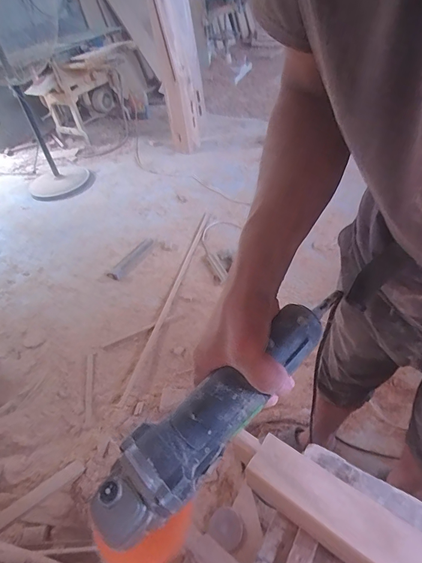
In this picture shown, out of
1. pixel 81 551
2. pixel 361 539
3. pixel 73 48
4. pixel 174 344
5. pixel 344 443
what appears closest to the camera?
pixel 361 539

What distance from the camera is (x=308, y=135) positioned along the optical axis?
340mm

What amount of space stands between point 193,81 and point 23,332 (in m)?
1.854

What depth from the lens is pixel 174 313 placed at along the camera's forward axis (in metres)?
1.511

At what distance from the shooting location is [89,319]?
1.515m

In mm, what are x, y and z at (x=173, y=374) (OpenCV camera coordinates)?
(-141, 351, 1306)

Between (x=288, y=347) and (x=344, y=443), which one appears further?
(x=344, y=443)

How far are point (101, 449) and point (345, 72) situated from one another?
1217 millimetres

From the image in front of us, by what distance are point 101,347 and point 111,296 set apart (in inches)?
10.89

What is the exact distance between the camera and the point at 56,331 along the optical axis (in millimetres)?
1480

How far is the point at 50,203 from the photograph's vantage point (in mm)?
2053

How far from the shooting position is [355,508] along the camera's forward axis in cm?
32.7

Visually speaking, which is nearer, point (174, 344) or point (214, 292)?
point (174, 344)

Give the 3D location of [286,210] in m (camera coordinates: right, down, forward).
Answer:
(0.076, -0.070, 0.346)

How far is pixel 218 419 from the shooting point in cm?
29.4

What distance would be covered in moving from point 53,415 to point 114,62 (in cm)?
217.4

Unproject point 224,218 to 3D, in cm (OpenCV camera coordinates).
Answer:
(7.5, -35.2, 193.2)

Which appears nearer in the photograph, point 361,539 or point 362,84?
point 362,84

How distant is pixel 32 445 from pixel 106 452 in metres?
0.253

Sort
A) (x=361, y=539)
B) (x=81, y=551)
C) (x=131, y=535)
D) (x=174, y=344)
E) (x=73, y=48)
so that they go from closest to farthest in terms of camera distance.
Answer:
(x=131, y=535)
(x=361, y=539)
(x=81, y=551)
(x=174, y=344)
(x=73, y=48)

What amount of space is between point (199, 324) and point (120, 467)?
3.834ft

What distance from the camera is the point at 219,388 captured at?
30.6 cm

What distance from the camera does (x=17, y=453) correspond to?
1136mm
